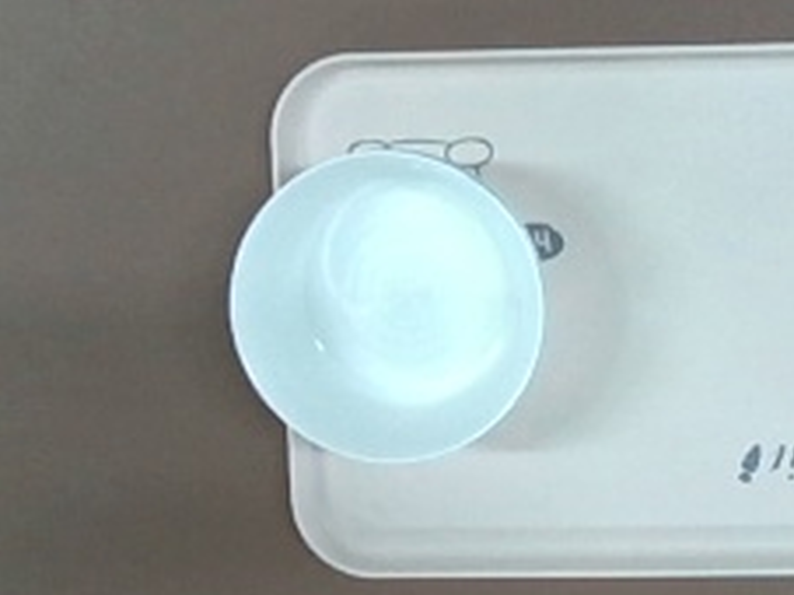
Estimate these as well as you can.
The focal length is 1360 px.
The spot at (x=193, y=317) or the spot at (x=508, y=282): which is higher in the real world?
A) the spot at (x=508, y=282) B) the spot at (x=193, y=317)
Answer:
A) the spot at (x=508, y=282)
